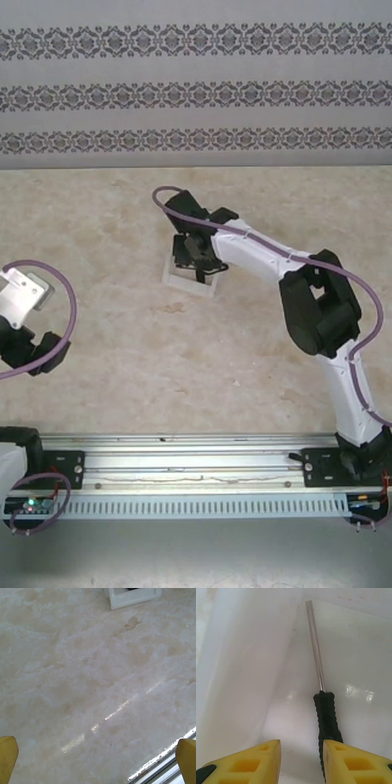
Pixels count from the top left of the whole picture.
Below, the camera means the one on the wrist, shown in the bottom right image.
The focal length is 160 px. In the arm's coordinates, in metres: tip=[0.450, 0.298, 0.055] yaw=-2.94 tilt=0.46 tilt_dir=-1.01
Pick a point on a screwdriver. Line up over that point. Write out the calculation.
Screwdriver: at (326, 709)
Where the gripper would land: (310, 728)
Error right in the image ~ 0.013 m
Error up in the image ~ 0.018 m
Image right, in the arm's axes = (cos(yaw), sin(yaw)) = (cos(-2.94), sin(-2.94)) = (-0.980, -0.200)
Image up, in the arm's axes = (-sin(yaw), cos(yaw)) = (0.200, -0.980)
Move = error right * image right + error up * image up = 0.013 * (-0.980, -0.200) + 0.018 * (0.200, -0.980) = (-0.009, -0.020) m
Target = tip + move = (0.450, 0.298) + (-0.009, -0.020) = (0.441, 0.278) m
Distance to move = sqrt((-0.009)**2 + (-0.020)**2) = 0.022 m
Lined up already (within 0.02 m)? 0.022 >= 0.02, so no
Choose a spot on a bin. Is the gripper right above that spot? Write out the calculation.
Bin: at (243, 667)
Where the gripper would land: (310, 728)
Error right in the image ~ -0.058 m
Error up in the image ~ 0.051 m
Image right, in the arm's axes = (cos(yaw), sin(yaw)) = (cos(-2.94), sin(-2.94)) = (-0.980, -0.200)
Image up, in the arm's axes = (-sin(yaw), cos(yaw)) = (0.200, -0.980)
Move = error right * image right + error up * image up = -0.058 * (-0.980, -0.200) + 0.051 * (0.200, -0.980) = (0.067, -0.038) m
Target = tip + move = (0.450, 0.298) + (0.067, -0.038) = (0.517, 0.260) m
Distance to move = sqrt(0.067**2 + (-0.038)**2) = 0.077 m
Lined up (within 0.02 m)? 0.077 >= 0.02, so no
